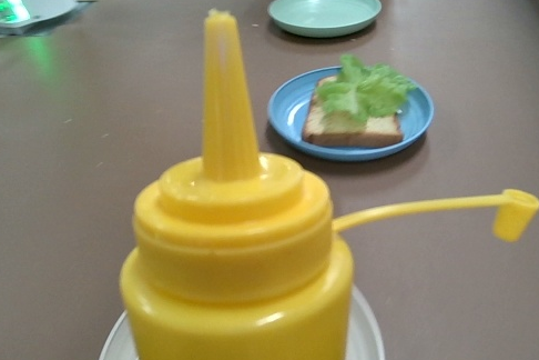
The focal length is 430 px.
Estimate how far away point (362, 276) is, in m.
0.363
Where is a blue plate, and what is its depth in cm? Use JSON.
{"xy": [288, 108], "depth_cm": 54.0}
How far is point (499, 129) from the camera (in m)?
0.509
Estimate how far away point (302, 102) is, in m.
0.557
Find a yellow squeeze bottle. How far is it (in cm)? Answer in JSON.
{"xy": [236, 278], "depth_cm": 7.8}
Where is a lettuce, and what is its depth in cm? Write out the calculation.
Pixel: (367, 92)
Endpoints: (330, 82), (403, 102)
Size in pixels = sqrt((403 - 330)**2 + (102 - 82)**2) = 76 px
Actual size ~ 9.4 cm
Distance = focal length * actual size / size in pixels = 430 * 9.4 / 76 = 53.2 cm
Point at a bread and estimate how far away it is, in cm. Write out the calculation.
Pixel: (325, 130)
Endpoints: (308, 116), (397, 142)
Size in pixels = sqrt((397 - 308)**2 + (142 - 116)**2) = 93 px
Actual size ~ 11.0 cm
Distance = focal length * actual size / size in pixels = 430 * 11.0 / 93 = 50.9 cm
